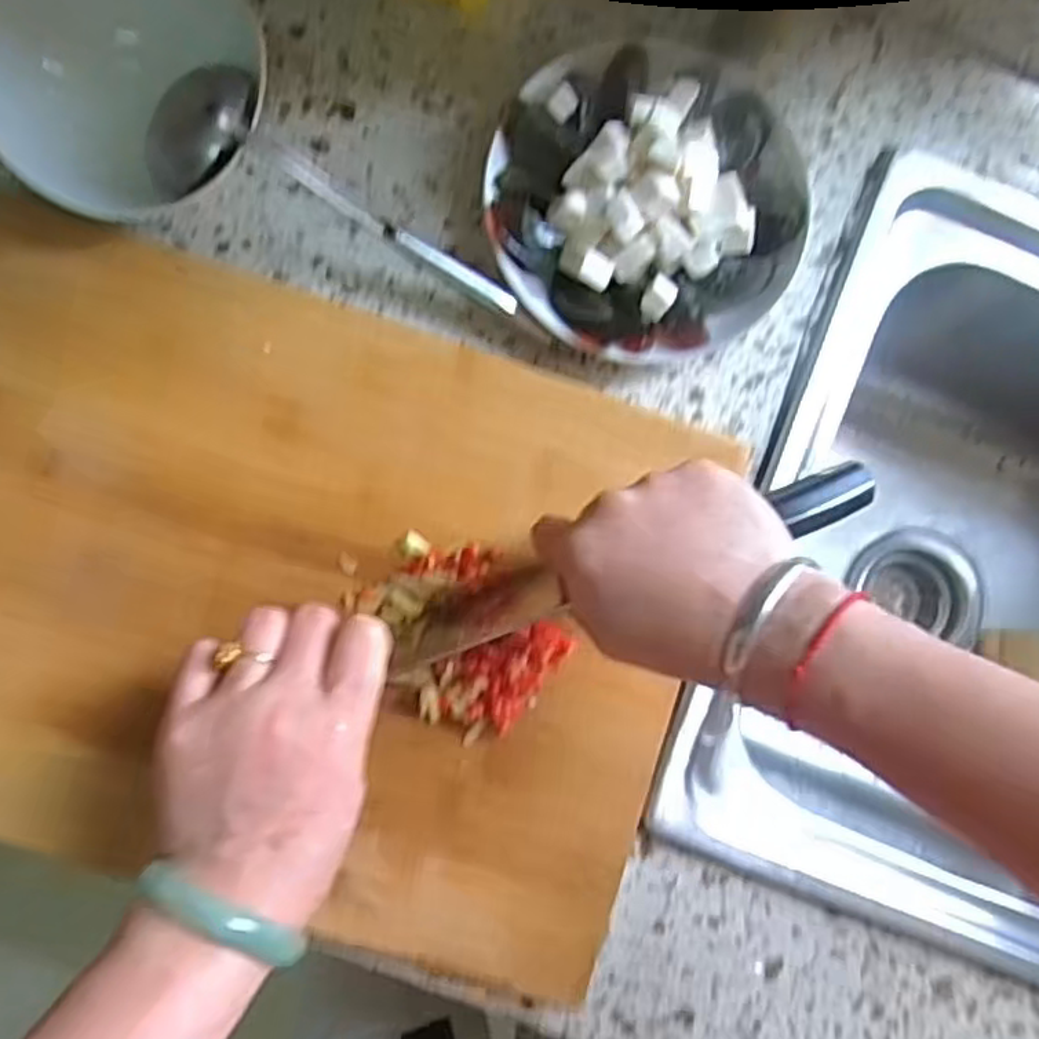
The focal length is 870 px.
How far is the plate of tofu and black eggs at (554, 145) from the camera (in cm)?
45.1
